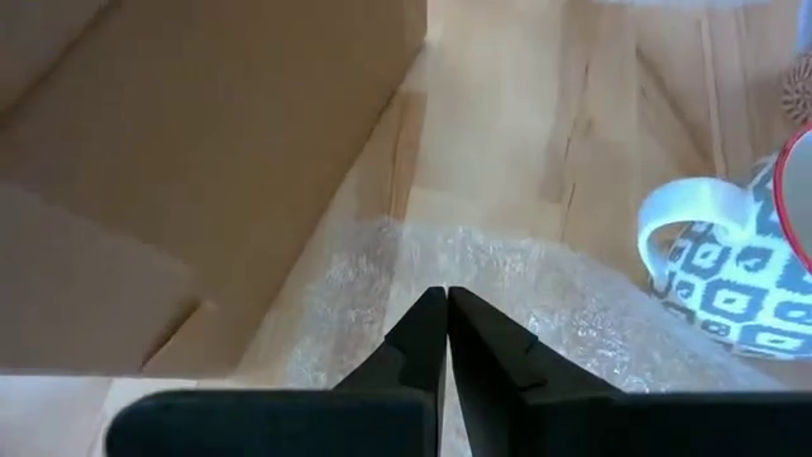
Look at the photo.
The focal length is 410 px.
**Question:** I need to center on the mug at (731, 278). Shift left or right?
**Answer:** right

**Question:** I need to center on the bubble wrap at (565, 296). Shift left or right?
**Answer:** right

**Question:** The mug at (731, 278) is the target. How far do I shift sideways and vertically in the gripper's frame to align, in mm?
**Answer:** 125 to the right and 21 down

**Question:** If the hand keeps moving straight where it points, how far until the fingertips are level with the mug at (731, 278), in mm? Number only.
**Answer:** 58

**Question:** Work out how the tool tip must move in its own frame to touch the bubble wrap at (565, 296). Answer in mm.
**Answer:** 79 to the right, 59 down and 113 forward

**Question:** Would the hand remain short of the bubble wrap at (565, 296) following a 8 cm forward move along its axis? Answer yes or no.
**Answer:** Yes.

